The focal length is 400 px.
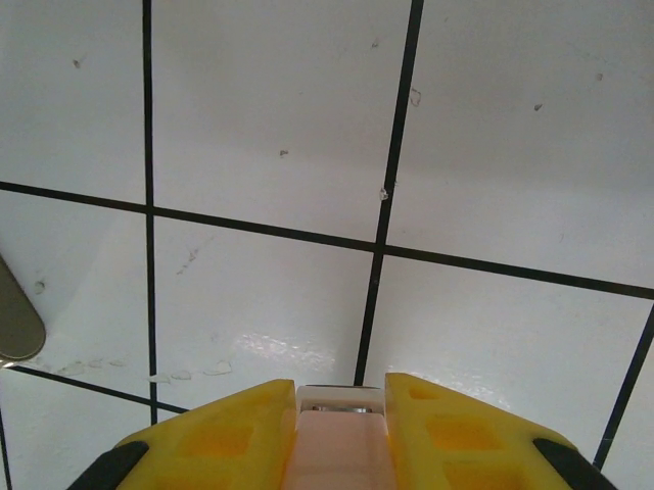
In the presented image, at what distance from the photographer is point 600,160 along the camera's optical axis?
132mm

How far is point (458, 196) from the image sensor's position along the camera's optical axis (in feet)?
0.476

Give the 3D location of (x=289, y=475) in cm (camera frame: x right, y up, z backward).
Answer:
(-0.6, -3.9, -6.9)

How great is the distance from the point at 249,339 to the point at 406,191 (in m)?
0.094

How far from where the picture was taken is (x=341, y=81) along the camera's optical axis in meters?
0.143

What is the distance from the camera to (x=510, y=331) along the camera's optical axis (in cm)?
15.4

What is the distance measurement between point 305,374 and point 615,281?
126mm

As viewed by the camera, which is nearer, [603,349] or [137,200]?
[603,349]

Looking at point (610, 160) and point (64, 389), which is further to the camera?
point (64, 389)

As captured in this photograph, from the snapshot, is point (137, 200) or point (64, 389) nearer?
point (137, 200)

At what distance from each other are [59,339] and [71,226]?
0.063 metres

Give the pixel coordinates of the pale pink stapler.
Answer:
(339, 453)

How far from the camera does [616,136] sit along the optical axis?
130mm

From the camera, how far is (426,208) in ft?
0.487

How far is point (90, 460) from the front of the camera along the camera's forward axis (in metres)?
0.224

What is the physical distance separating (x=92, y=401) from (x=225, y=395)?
0.079 metres

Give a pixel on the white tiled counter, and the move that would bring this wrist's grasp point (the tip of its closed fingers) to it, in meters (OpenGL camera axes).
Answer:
(257,153), offset (-0.029, 0.072, -0.064)

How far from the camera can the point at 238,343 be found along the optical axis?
0.597ft

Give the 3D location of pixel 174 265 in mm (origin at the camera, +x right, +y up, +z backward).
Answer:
(-67, -7, -178)
